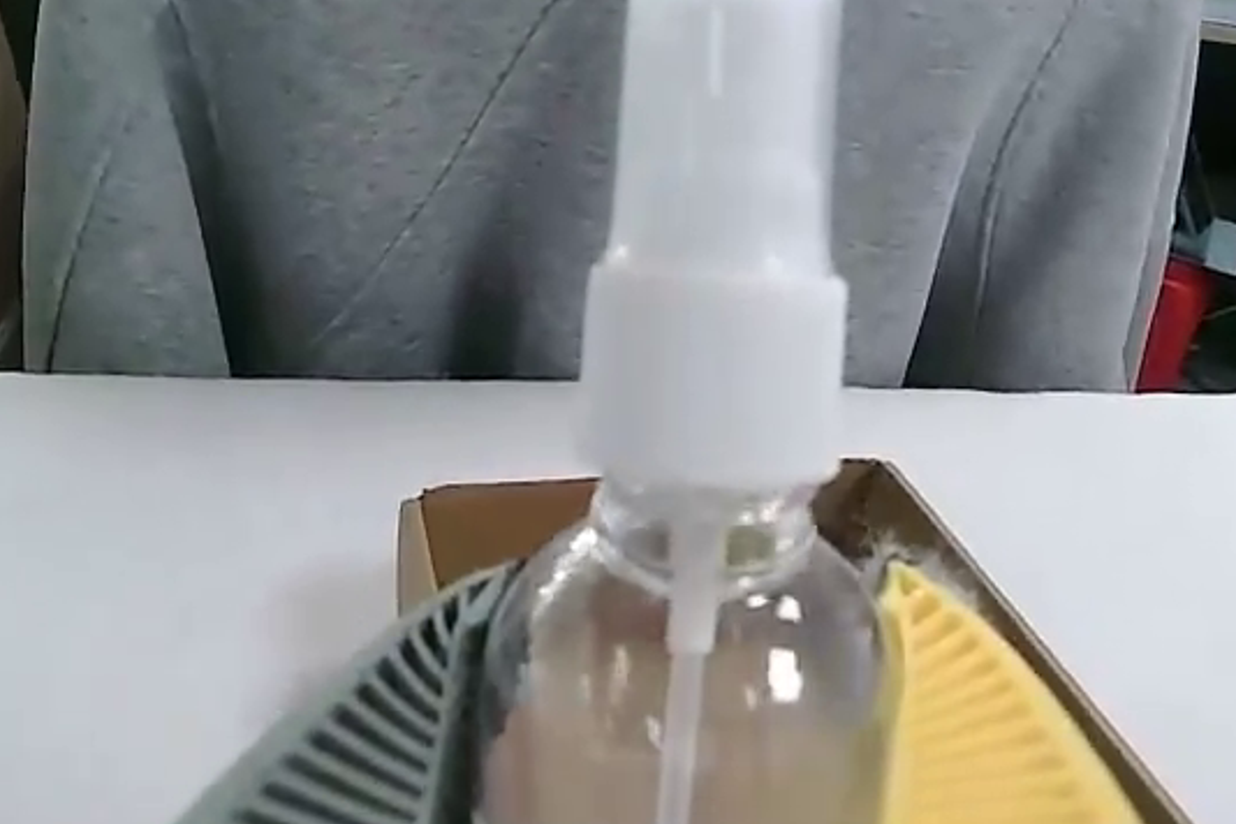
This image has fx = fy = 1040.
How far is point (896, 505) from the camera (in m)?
0.345
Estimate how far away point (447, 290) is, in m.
0.469
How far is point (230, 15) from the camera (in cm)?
39.7
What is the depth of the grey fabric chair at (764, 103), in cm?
44.5
